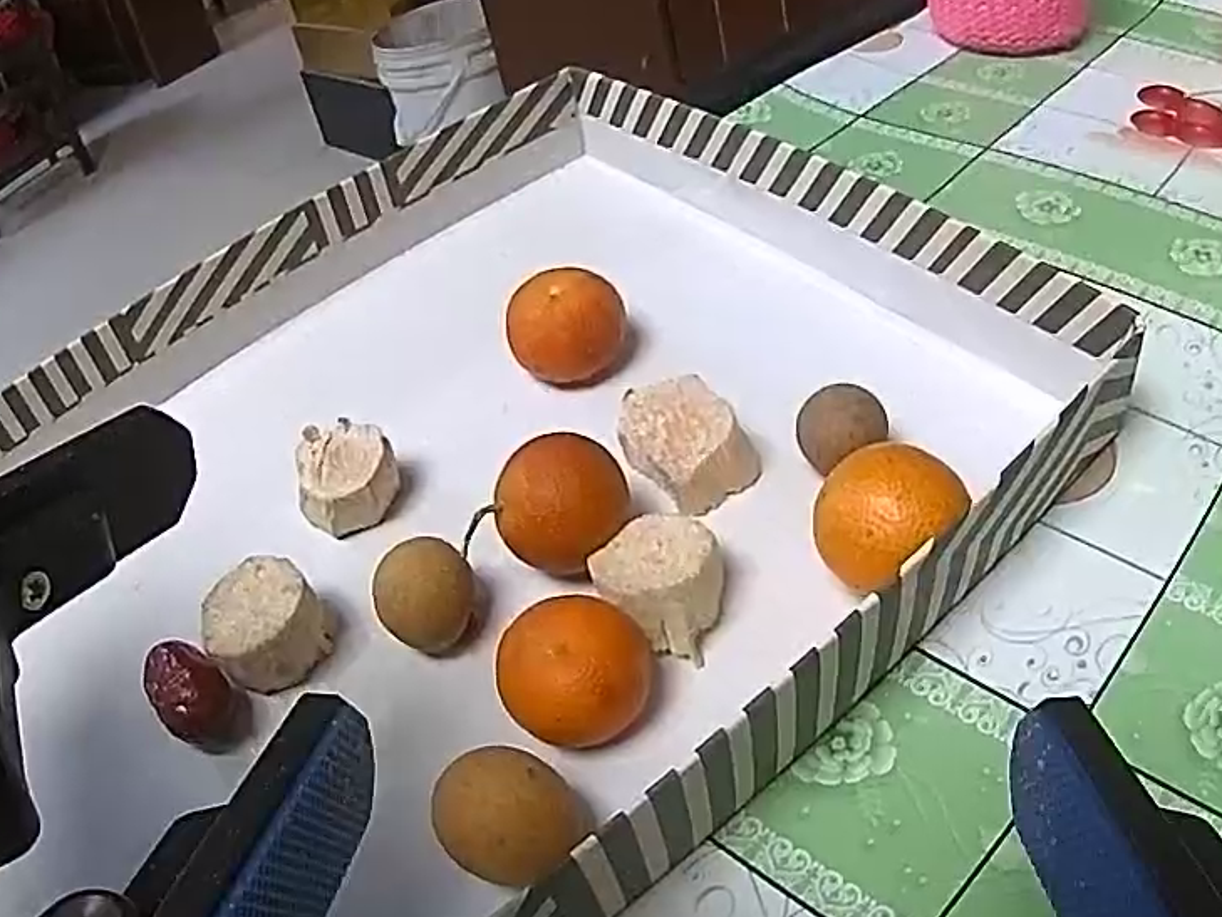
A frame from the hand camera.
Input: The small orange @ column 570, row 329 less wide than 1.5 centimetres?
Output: No
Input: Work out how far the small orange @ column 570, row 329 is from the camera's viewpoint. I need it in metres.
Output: 0.266 metres
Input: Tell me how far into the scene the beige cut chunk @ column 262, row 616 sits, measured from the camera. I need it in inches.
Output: 8.4 inches
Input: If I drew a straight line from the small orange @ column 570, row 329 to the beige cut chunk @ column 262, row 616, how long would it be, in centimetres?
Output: 10.7 centimetres
